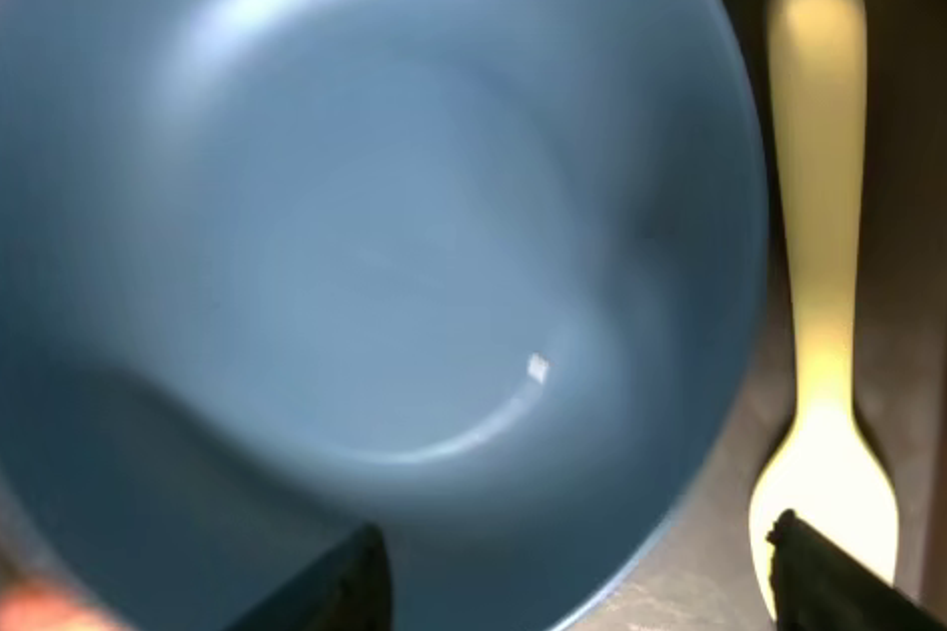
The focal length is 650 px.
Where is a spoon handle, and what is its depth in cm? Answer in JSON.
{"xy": [825, 261], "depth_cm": 15.3}
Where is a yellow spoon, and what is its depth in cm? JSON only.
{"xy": [825, 481], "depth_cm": 15.5}
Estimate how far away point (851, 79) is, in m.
0.15
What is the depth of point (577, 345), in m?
0.17
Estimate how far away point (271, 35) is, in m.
0.18
